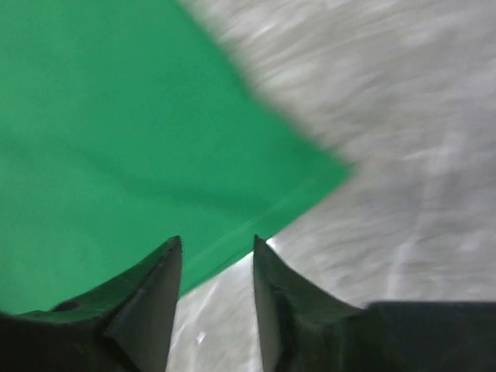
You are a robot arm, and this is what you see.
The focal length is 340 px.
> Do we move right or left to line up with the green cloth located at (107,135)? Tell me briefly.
My answer: left.
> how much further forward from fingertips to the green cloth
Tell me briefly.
That'd be 5.1in.
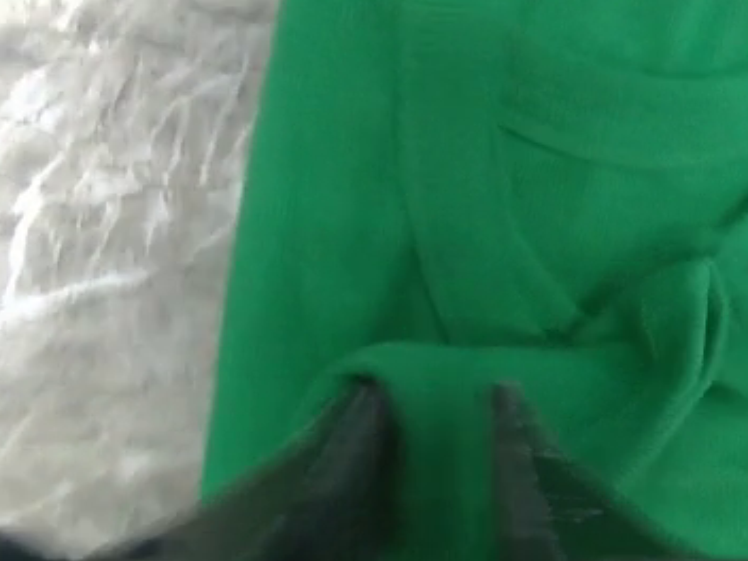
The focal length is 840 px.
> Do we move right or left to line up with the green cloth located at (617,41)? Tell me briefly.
My answer: right.
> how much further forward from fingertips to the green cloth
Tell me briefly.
That'd be 3.7in.
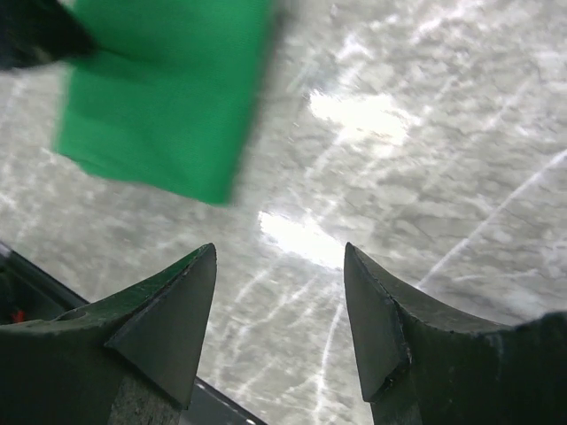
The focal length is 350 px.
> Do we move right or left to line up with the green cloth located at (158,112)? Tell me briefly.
My answer: left.
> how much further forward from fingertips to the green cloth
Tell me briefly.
That'd be 5.9in.
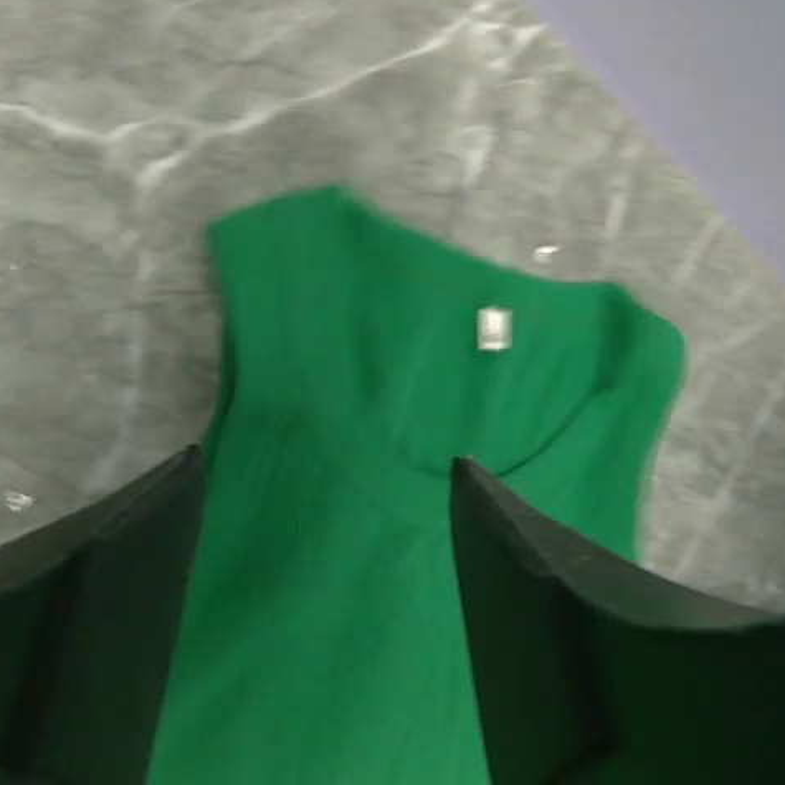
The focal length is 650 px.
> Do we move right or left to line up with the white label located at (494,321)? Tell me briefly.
My answer: right.
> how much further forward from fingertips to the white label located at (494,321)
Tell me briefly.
That'd be 5.5in.
